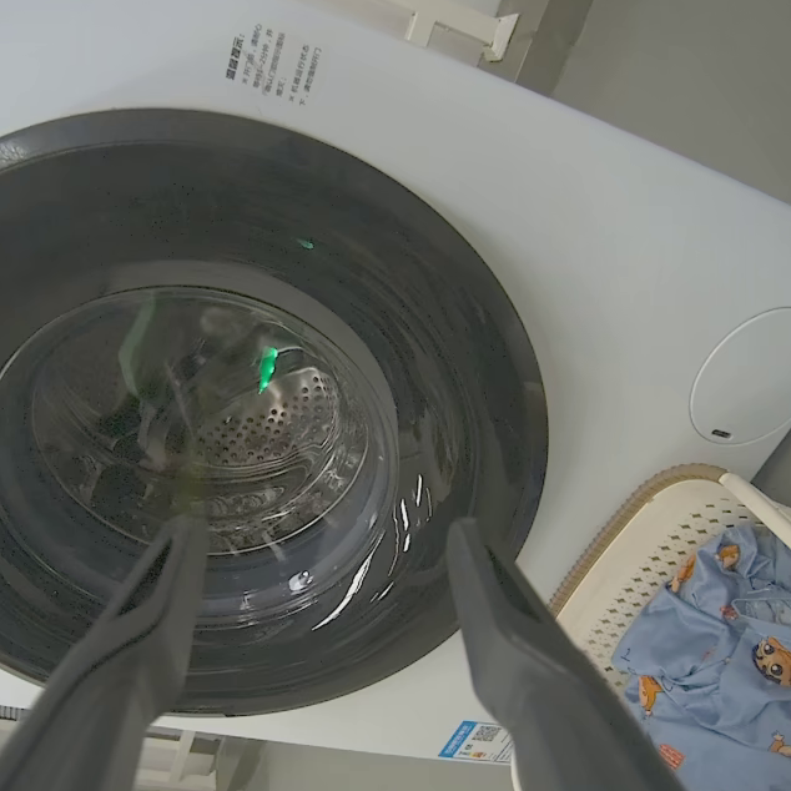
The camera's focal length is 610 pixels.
Prompt: Any idea how wide the printed label located at [273, 63] is? Measure in cm.
Response: roughly 3.1 cm

Prompt: How far away from the viewer does the printed label located at [273, 63] sit? Measure in cm.
Response: roughly 29.8 cm

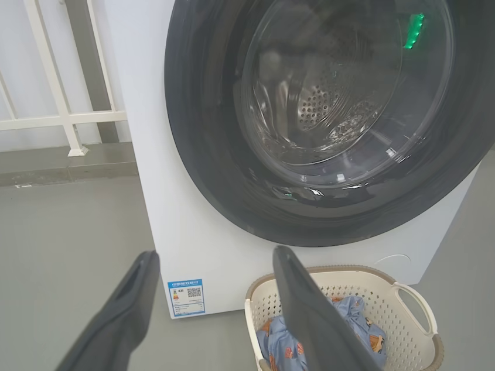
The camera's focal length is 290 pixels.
Prompt: Any idea how wide the blue sticker is? Measure in cm.
Response: roughly 6.2 cm

Prompt: How far away from the viewer does the blue sticker sit? Measure in cm.
Response: roughly 53.9 cm

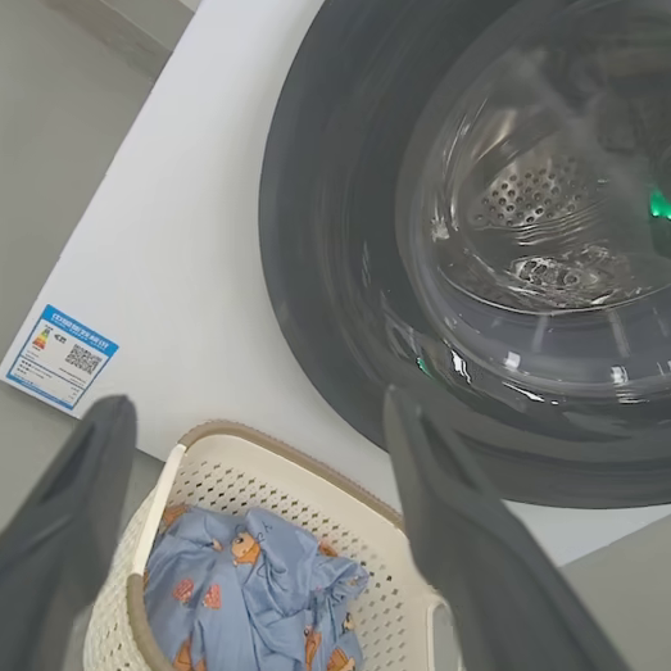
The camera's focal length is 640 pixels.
Prompt: How far away from the viewer does the basket sit? Measure in cm.
Response: roughly 54.7 cm

